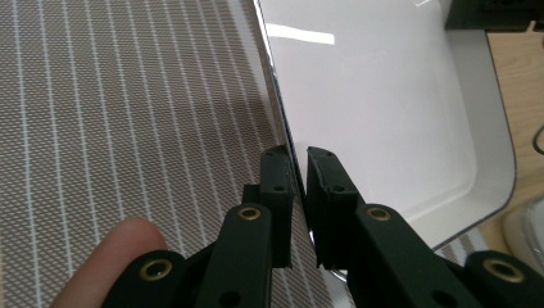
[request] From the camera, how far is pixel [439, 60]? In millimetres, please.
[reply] I'd estimate 169 millimetres.
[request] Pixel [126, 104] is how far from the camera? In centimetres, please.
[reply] I'd estimate 16.7 centimetres.
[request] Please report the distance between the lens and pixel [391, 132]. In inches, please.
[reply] About 5.8 inches from the camera.
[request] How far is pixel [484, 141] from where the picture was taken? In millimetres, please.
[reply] It's 170 millimetres away.
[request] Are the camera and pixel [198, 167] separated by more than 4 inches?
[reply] Yes.
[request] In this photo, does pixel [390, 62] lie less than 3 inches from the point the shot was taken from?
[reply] No.
